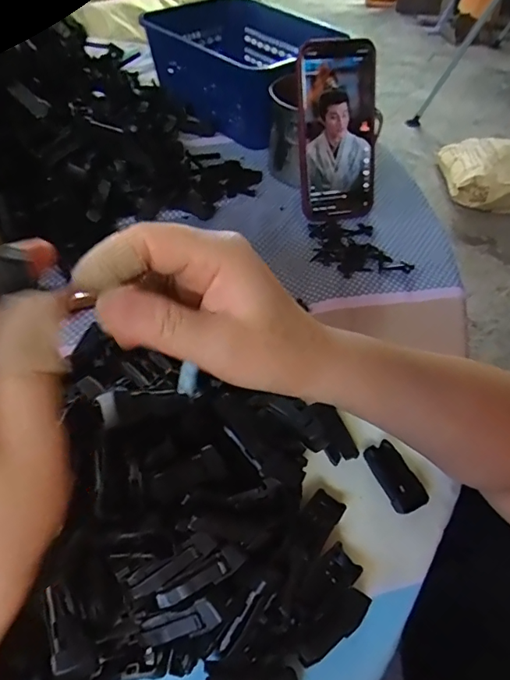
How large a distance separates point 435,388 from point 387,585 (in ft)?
0.395

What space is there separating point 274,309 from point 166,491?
0.102 metres

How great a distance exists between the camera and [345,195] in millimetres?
500

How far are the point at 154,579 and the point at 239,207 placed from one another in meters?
0.383

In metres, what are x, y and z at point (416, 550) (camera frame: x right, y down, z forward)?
(0.098, 0.128, 0.289)

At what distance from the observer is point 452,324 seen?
40.9 cm

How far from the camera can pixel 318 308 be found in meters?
0.411

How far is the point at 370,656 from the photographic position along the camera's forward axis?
0.259m

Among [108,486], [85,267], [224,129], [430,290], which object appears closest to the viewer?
[85,267]

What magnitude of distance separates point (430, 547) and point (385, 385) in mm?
124

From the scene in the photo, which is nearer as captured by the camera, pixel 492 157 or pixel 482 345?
pixel 482 345

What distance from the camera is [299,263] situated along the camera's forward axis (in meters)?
0.462

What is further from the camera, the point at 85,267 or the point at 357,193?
the point at 357,193

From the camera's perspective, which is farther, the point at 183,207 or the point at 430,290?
the point at 183,207

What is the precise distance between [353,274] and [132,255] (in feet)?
0.953

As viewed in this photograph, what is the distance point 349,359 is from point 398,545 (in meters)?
0.139

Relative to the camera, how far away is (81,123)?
0.435 metres

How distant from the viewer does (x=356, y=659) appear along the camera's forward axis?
25.8cm

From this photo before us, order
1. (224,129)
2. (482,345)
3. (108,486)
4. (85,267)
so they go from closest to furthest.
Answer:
(85,267) < (108,486) < (224,129) < (482,345)

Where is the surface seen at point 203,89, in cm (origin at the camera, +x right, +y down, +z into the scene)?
(-6.8, -32.7, 62.3)

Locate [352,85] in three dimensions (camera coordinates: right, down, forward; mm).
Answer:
(95, -247, 463)

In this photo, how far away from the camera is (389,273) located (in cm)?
44.7

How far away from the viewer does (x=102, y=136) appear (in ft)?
1.452
